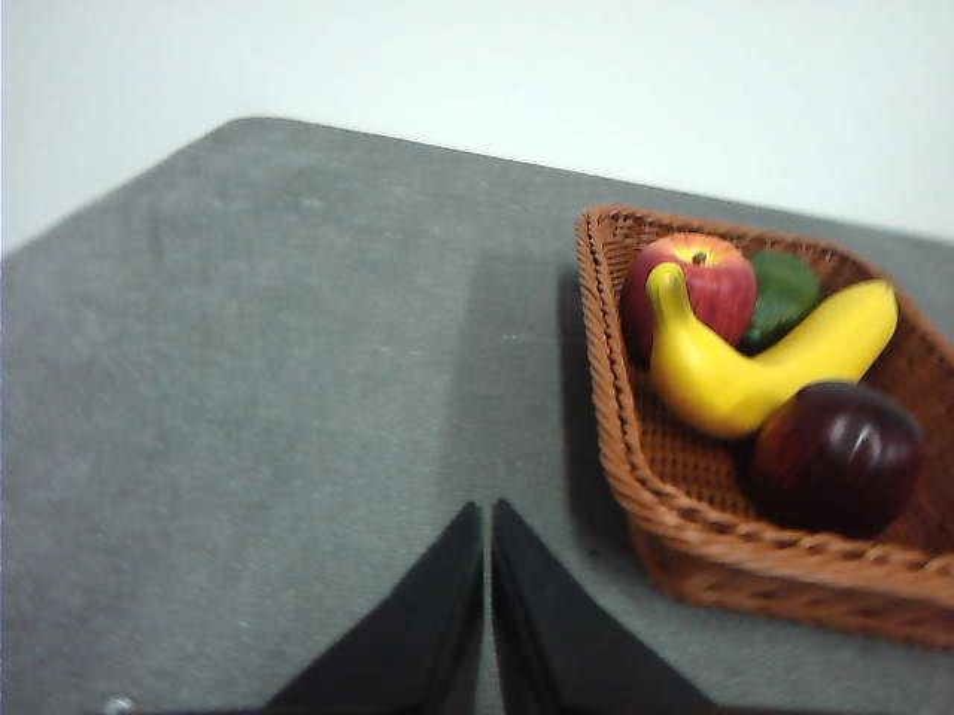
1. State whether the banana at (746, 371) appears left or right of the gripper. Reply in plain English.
Compared with the jaws, the banana at (746, 371) is off to the right.
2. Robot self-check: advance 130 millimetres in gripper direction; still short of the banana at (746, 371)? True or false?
True
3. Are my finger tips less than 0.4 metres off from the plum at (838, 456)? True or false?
True
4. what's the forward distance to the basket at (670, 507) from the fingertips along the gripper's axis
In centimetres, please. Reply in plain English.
Depth-wise, along the approach, the basket at (670, 507) lies in front of the fingers by 8.0 centimetres.
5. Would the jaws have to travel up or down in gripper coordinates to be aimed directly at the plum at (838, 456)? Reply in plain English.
In the gripper frame, pointing straight at the plum at (838, 456) requires the gripper to move down.
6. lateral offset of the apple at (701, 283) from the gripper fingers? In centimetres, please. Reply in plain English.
Relative to the jaws, the side-to-side position of the apple at (701, 283) is 10.6 centimetres to the right.
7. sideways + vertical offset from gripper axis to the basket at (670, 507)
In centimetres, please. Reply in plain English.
The alignment correction needed for the basket at (670, 507) in the gripper frame is 5.7 centimetres to the right and 4.9 centimetres down.
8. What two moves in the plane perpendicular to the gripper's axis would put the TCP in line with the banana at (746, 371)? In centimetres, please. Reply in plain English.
The in-plane displacement from the gripper axis to the banana at (746, 371) amounts to 11.6 centimetres to the right and 4.2 centimetres down.
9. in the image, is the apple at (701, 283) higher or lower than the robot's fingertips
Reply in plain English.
The apple at (701, 283) is higher in the image.
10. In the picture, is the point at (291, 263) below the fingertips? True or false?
False.
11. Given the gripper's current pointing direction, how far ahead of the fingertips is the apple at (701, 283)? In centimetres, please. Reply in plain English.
The forward offset of the apple at (701, 283) from the gripper's fingertips along the gripper's axis is 22.8 centimetres.
